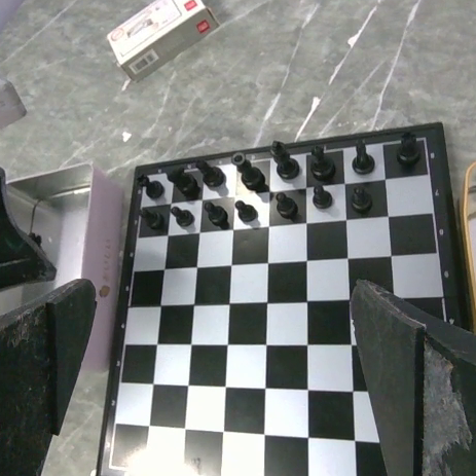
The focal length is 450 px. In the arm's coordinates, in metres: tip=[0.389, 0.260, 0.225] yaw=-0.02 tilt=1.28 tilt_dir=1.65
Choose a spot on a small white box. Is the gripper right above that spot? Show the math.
Small white box: at (175, 22)
Going straight down, the gripper lands at: (323, 360)
Gap right in the picture ≈ -0.127 m
Gap up in the picture ≈ 0.349 m
Picture right, in the arm's axes = (cos(yaw), sin(yaw)) = (cos(-0.02), sin(-0.02)) = (1.000, -0.020)
Picture up, in the arm's axes = (-sin(yaw), cos(yaw)) = (0.020, 1.000)
Move = gap right × picture right + gap up × picture up = -0.127 × (1.000, -0.020) + 0.349 × (0.020, 1.000) = (-0.120, 0.352) m
Target = tip + move = (0.389, 0.260) + (-0.120, 0.352) = (0.269, 0.612) m
Distance to move = √((-0.120)² + 0.352²) = 0.372 m
Lined up (within 0.02 m)? 0.372 ≥ 0.02, so no
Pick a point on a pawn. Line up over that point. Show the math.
Pawn: at (181, 214)
Going straight down, the gripper lands at: (323, 360)
Gap right in the picture ≈ -0.113 m
Gap up in the picture ≈ 0.127 m
Picture right, in the arm's axes = (cos(yaw), sin(yaw)) = (cos(-0.02), sin(-0.02)) = (1.000, -0.020)
Picture up, in the arm's axes = (-sin(yaw), cos(yaw)) = (0.020, 1.000)
Move = gap right × picture right + gap up × picture up = -0.113 × (1.000, -0.020) + 0.127 × (0.020, 1.000) = (-0.110, 0.129) m
Target = tip + move = (0.389, 0.260) + (-0.110, 0.129) = (0.279, 0.389) m
Distance to move = √((-0.110)² + 0.129²) = 0.170 m
Lined up before the move (within 0.02 m)? 0.170 ≥ 0.02, so no
